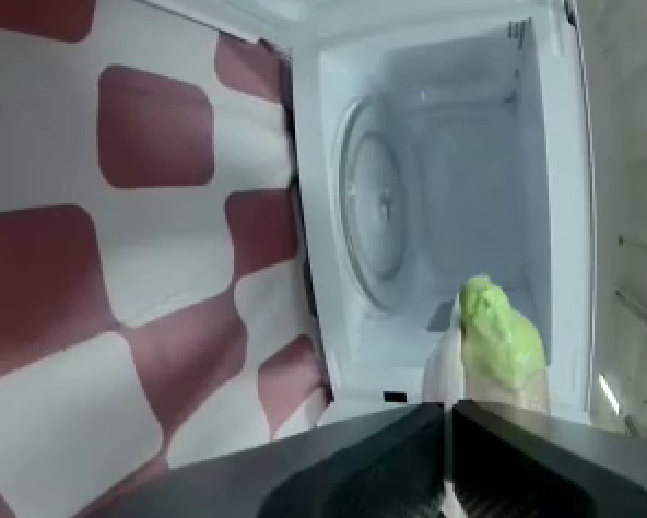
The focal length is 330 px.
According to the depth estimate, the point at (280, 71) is 28.5 cm from the camera.
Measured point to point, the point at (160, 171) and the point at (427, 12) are 20.7 cm apart.
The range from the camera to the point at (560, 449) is 5.9 cm.
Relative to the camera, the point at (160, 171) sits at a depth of 19.9 cm.
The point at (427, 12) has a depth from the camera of 19.3 cm.
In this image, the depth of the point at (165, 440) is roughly 18.9 cm.
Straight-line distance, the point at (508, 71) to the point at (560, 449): 38.2 cm.
